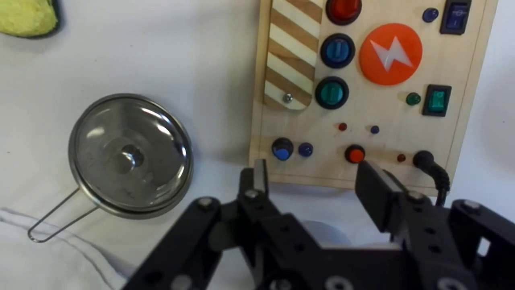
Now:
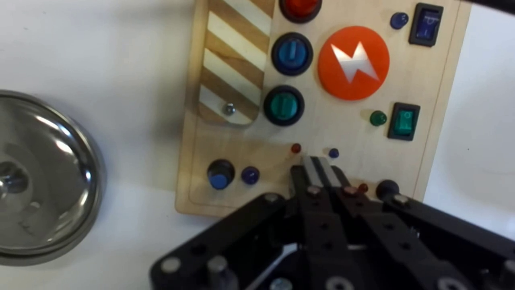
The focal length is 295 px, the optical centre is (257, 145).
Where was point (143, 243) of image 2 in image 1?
hidden
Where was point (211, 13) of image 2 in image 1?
[271, 25]
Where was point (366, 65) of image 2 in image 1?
[401, 55]
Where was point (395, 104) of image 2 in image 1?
[428, 86]
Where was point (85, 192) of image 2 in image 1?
[182, 167]
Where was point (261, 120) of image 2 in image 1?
[313, 105]
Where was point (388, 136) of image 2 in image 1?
[423, 113]
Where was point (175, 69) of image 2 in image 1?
[242, 67]
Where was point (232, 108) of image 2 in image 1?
[290, 97]
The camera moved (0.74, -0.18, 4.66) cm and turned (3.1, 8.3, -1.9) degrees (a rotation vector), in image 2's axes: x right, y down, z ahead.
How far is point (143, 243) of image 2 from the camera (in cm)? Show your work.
Match in image 1: hidden, so can't triangulate
Depth by eye ≈ 20.2 cm
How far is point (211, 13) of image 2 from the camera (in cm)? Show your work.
Match in image 1: (271, 25)
Lens distortion: small
With the camera's turn undone = (271, 25) rotated by (-3.1, -8.3, 1.9) degrees = (232, 43)
Disparity in y = 43 - 13 = 30 px
Pixels from centre = 43 - 145 = -102 px
Depth = (focal length · move down - pixels from centre · move ahead) / disparity = (295 · (-0.18) - (-102) · 4.66) / 30 = (-53.1 - (-475.32)) / 30 = 422.22 / 30 = 14.1 cm
